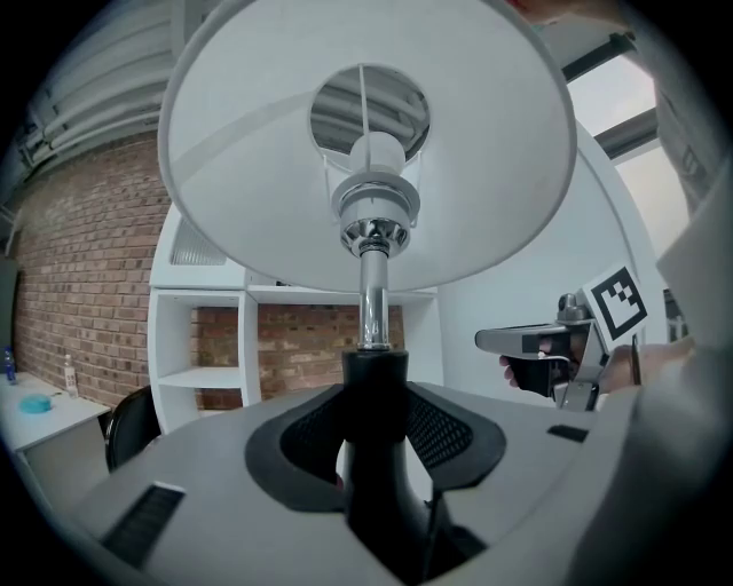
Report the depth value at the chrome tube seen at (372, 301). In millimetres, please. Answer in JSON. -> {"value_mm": 98}
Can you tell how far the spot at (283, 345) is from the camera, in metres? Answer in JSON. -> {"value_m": 0.687}
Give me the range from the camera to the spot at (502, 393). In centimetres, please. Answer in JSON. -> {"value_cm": 65.5}
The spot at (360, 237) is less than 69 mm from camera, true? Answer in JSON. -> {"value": false}
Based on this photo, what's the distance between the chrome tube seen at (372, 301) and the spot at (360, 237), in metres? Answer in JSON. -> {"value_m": 0.040}
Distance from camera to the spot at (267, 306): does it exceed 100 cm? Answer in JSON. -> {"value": false}
